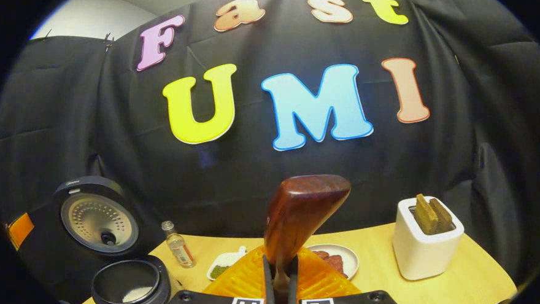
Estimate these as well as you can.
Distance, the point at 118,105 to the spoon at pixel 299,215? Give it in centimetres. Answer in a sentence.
Measured point to point, the point at 118,105 and the spoon at pixel 299,215 are 113 cm apart.
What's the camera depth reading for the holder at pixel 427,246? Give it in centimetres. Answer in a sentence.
The holder at pixel 427,246 appears at a camera distance of 25 cm.
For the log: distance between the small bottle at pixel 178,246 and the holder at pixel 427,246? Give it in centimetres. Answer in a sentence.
distance from the small bottle at pixel 178,246 to the holder at pixel 427,246 is roughly 66 cm
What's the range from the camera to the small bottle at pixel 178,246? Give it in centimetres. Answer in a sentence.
The estimated depth of the small bottle at pixel 178,246 from the camera is 50 cm.
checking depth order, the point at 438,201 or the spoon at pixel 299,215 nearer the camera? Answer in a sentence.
Comparing how far the point at 438,201 and the spoon at pixel 299,215 are from the camera, the nearer is the spoon at pixel 299,215.
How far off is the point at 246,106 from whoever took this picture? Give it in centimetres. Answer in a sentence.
Judging by eye, the point at 246,106 is 72 cm from the camera.
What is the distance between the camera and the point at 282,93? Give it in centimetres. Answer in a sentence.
Seen from the camera, the point at 282,93 lies at a depth of 70 cm.
